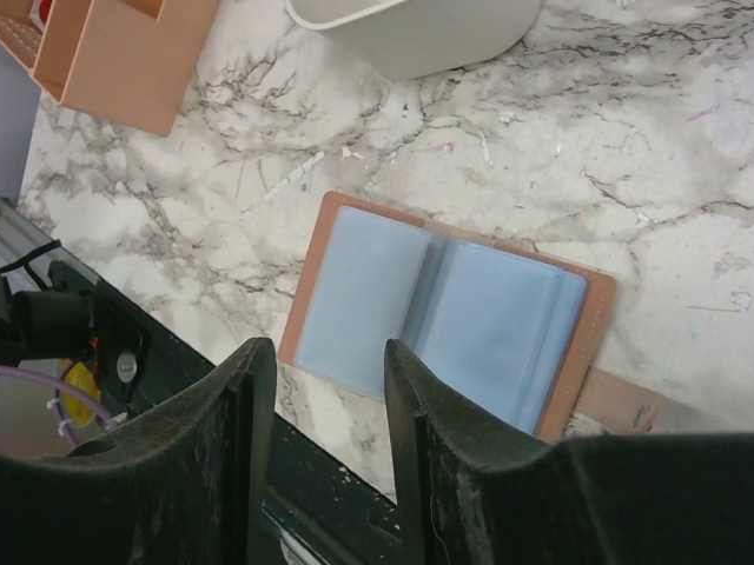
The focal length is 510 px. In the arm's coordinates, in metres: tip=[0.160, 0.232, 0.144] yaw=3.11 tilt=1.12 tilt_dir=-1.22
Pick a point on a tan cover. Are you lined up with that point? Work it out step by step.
Tan cover: at (601, 387)
Going straight down, the gripper lands at: (489, 347)
Offset right in the picture ≈ 0.046 m
Offset up in the picture ≈ -0.018 m
Picture right, in the arm's axes = (cos(yaw), sin(yaw)) = (cos(3.11), sin(3.11)) = (-1.000, 0.032)
Picture up, in the arm's axes = (-sin(yaw), cos(yaw)) = (-0.032, -1.000)
Move = offset right × picture right + offset up × picture up = 0.046 × (-1.000, 0.032) + (-0.018) × (-0.032, -1.000) = (-0.045, 0.019) m
Target = tip + move = (0.160, 0.232) + (-0.045, 0.019) = (0.115, 0.251) m
Length of the move = √((-0.045)² + 0.019²) = 0.049 m
Lined up (within 0.02 m)? 0.049 ≥ 0.02, so no
